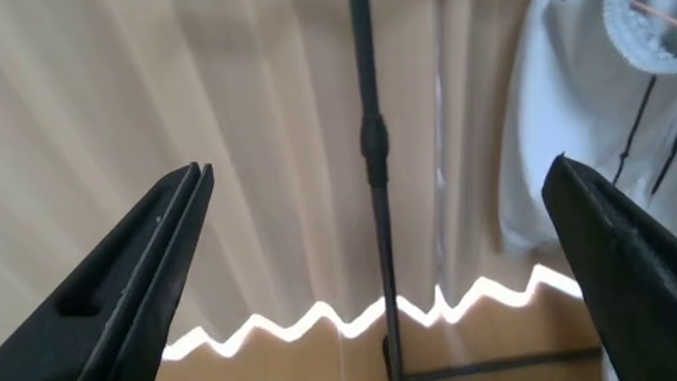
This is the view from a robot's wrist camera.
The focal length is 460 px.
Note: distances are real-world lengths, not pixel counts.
Judging from the image, how far is the point at [344, 218] from the point at [30, 4]?
~23.6 inches.
Camera distance of the point at [240, 3]?
~23.8 inches.
i need the depth for the point at [412, 83]
~27.4 inches.
Which of the point at [30, 4] and the point at [316, 317] is at the front, depth-wise?
The point at [30, 4].
Please tell me the depth of the point at [406, 65] as seen from the camera.
~26.6 inches.
